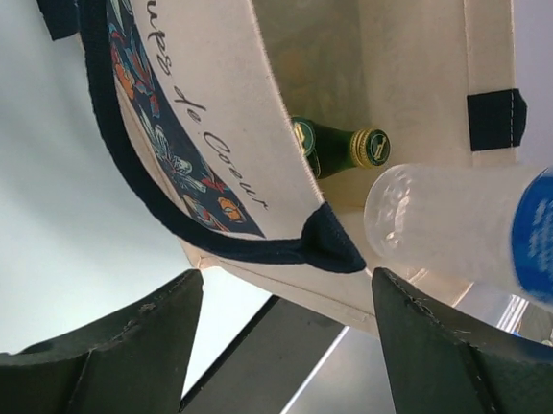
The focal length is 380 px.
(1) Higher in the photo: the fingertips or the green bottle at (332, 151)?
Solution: the green bottle at (332, 151)
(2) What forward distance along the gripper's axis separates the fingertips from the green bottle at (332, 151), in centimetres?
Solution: 17.3 centimetres
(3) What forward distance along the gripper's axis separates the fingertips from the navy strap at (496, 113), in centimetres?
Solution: 12.0 centimetres
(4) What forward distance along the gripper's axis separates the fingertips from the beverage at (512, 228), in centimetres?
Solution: 2.1 centimetres
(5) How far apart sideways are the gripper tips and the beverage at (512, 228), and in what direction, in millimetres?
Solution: right 98 millimetres
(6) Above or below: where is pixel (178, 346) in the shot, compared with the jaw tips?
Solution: below
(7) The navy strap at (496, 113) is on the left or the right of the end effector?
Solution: right
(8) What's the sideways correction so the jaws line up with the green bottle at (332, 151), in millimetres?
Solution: right 38 millimetres
